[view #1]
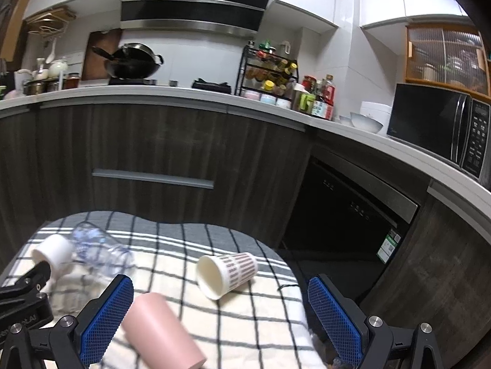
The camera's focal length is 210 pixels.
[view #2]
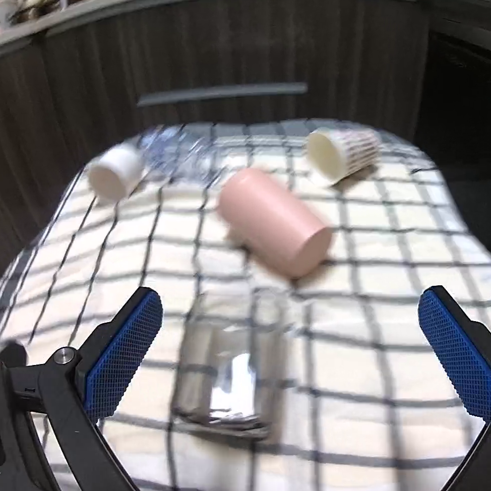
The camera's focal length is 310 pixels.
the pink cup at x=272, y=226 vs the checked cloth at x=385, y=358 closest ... checked cloth
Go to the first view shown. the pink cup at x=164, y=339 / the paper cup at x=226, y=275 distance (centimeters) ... 14
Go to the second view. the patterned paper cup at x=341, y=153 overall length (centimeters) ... 10
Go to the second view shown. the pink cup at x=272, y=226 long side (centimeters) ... 12
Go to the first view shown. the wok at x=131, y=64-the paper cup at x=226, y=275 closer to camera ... paper cup
